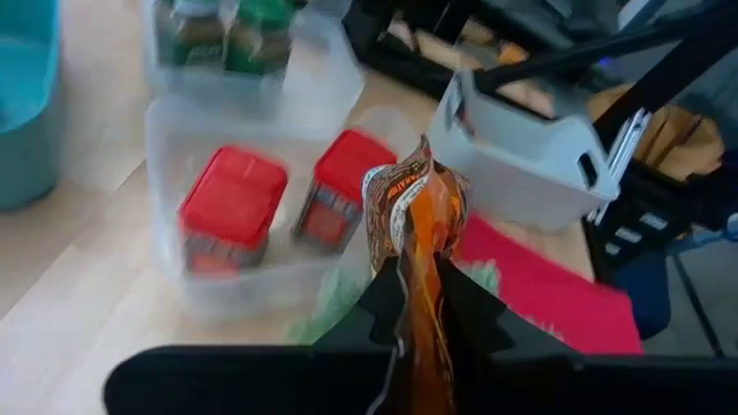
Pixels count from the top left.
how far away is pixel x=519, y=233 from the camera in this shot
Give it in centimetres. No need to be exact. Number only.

42

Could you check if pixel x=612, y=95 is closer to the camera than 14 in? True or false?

False.

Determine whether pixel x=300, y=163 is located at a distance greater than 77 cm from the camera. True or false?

False.

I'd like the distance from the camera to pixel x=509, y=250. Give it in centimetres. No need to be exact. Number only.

38

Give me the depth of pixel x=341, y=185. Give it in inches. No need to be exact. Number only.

10

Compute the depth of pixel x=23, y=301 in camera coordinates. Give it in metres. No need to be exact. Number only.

0.22

